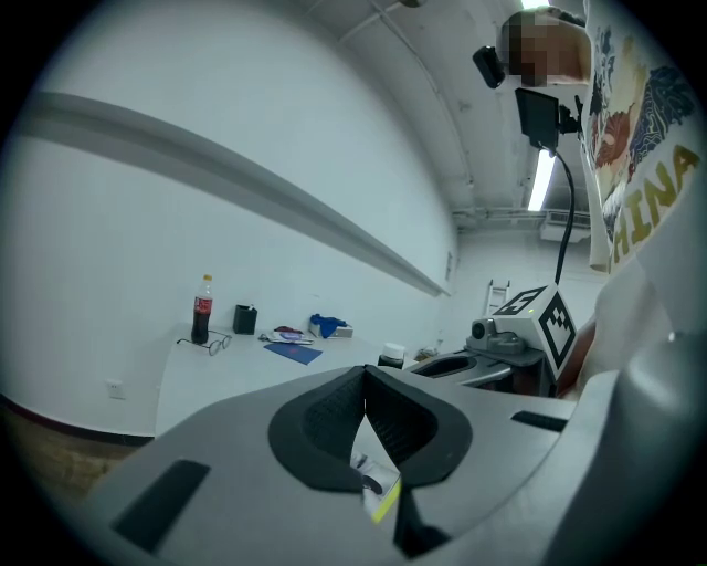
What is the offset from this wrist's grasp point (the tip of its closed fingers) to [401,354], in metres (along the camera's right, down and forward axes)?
(0.135, 0.188, 0.413)

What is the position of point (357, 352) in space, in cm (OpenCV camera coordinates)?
(-0.8, 37.8, 86.3)

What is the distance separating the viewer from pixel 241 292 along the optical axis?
29.07 inches

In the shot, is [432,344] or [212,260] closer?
[212,260]

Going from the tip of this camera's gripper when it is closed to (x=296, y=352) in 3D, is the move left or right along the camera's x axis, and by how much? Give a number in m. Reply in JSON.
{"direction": "left", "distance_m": 0.278}

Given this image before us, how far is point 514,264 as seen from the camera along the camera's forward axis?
2.778 metres

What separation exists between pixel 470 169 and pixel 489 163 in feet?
1.377

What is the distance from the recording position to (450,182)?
235.3 cm

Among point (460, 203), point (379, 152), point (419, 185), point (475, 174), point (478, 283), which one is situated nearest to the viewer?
point (379, 152)

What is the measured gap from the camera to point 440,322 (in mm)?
3448

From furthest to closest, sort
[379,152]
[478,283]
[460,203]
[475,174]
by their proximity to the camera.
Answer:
[478,283]
[460,203]
[475,174]
[379,152]

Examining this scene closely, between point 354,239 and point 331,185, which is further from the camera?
point 354,239

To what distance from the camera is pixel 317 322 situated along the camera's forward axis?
99.4cm

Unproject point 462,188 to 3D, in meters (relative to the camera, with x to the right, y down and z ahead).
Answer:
(1.767, -1.603, 2.370)

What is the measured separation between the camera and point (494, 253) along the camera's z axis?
3088 mm

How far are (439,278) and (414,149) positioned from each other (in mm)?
1906

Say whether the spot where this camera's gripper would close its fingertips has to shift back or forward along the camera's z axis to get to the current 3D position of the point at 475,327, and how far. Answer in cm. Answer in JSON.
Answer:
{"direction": "forward", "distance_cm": 5.5}

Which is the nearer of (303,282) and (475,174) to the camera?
(303,282)

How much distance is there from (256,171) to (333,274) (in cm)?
77.5

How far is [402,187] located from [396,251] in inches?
26.58

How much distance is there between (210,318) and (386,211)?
1.389m

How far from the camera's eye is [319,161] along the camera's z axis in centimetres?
81.4

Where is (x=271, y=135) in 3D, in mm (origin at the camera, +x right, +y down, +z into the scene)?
(-417, -701, 589)

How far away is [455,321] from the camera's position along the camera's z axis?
3330 mm

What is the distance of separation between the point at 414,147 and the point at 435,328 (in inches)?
126.78

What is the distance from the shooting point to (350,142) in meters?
0.959

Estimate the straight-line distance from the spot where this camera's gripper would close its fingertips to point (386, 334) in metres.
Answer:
1.783
